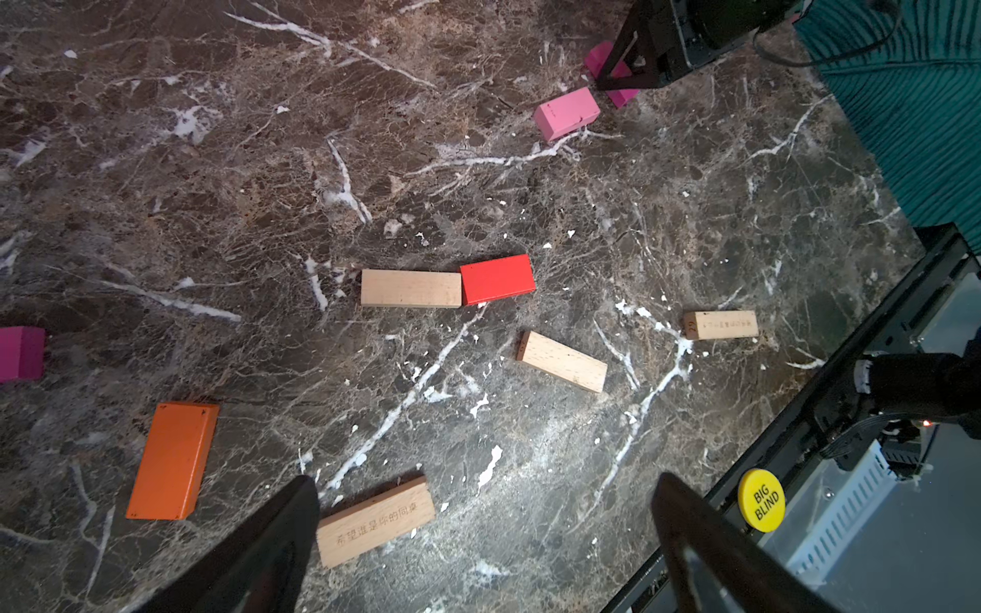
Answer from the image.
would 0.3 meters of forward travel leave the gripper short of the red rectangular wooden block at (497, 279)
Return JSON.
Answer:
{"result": false}
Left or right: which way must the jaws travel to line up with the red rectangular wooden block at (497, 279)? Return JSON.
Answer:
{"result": "right"}
